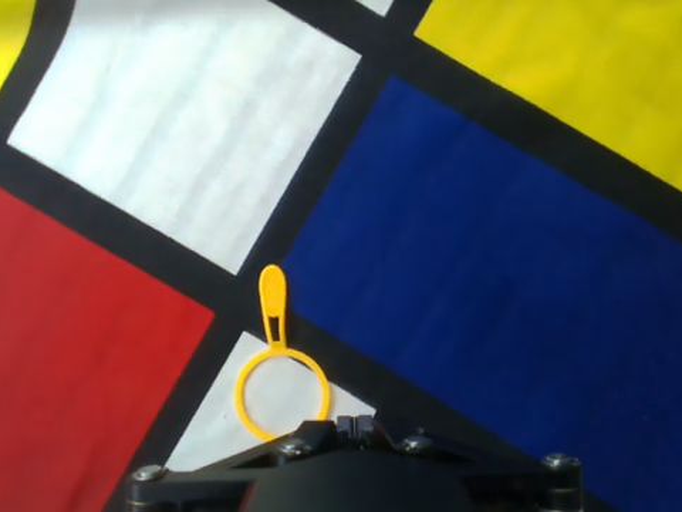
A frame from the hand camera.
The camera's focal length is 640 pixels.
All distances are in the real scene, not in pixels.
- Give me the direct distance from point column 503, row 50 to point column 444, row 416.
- Approximately 22 centimetres.
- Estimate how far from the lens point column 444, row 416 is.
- It's about 39 centimetres away.
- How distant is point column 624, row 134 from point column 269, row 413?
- The distance is about 27 centimetres.
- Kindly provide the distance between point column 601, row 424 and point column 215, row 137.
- 29 centimetres or so.
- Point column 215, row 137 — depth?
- Approximately 40 centimetres.
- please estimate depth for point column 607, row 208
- Estimated at 38 centimetres.
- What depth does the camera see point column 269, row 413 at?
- 40 centimetres.
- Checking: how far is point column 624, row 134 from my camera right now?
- Roughly 38 centimetres.
